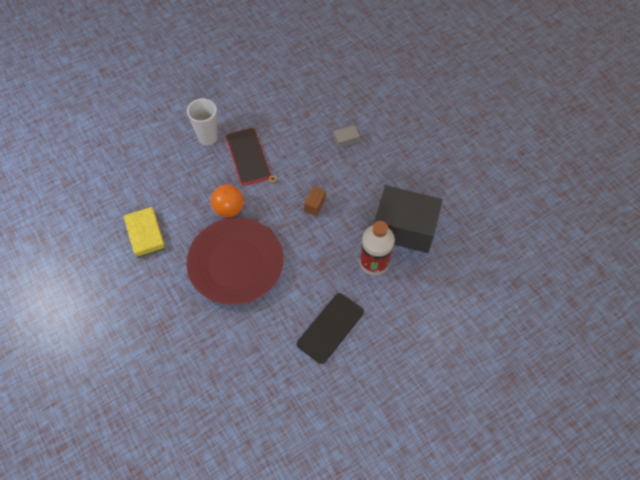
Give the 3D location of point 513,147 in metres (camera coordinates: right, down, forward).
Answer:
(0.462, -0.221, 1.620)

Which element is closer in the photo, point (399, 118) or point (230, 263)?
point (230, 263)

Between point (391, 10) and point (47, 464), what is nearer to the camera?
point (47, 464)

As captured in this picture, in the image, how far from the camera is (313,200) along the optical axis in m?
1.50

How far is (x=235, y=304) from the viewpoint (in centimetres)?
139.8

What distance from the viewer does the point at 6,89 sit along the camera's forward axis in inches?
66.60

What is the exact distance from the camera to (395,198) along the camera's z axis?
145.6 cm

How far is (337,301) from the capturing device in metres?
1.42

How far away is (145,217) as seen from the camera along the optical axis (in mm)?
1491

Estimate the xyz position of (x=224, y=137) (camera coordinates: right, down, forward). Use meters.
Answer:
(-0.229, -0.246, 1.627)

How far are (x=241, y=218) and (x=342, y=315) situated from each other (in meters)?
0.31

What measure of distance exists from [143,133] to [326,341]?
26.94 inches

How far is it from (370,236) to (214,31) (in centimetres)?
79.1

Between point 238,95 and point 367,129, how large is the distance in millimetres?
334

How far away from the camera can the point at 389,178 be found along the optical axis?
1575 mm

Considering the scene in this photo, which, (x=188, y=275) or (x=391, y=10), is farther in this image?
(x=391, y=10)

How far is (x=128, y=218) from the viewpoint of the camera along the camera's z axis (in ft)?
4.88
